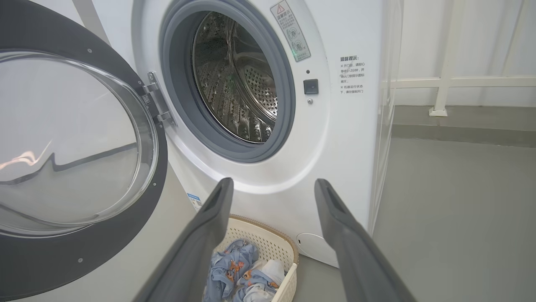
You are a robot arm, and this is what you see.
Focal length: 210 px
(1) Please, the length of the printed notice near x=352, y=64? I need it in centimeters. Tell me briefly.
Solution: It measures roughly 4.6cm.
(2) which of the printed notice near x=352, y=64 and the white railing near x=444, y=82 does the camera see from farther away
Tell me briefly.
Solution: I'd go with the white railing.
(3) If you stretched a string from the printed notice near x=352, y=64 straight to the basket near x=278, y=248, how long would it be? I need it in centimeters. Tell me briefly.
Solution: About 44.3cm apart.
